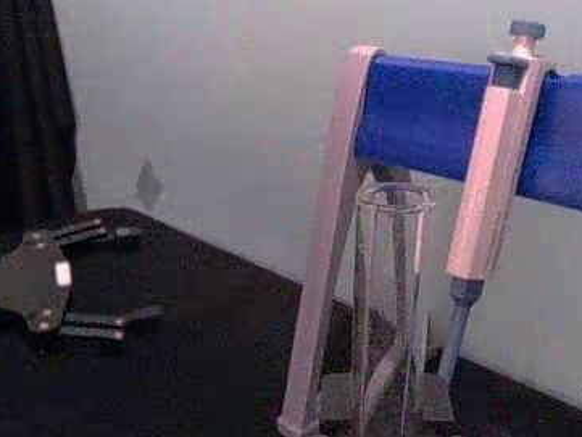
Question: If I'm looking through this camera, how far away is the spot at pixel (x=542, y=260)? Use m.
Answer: About 0.471 m

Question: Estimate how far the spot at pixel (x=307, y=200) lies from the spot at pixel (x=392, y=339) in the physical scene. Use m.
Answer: About 0.538 m

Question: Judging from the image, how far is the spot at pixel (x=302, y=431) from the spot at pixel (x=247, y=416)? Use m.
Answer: About 0.056 m

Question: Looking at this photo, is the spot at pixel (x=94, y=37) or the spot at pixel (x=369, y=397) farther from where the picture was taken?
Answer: The spot at pixel (x=94, y=37)

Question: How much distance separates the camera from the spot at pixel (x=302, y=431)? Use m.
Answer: About 0.455 m

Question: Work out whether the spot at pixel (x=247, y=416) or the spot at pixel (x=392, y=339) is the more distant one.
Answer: The spot at pixel (x=247, y=416)

